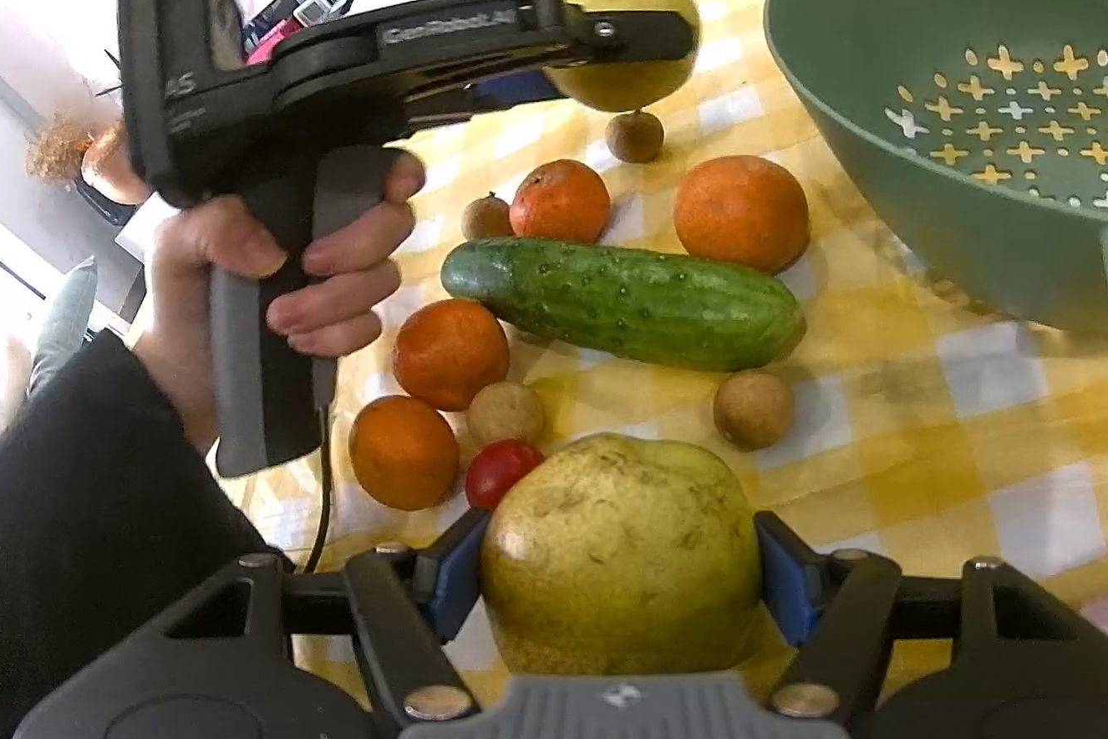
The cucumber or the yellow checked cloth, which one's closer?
The yellow checked cloth is closer to the camera.

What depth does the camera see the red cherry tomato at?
191 millimetres from the camera.

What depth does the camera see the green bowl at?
The green bowl sits about 183 millimetres away.

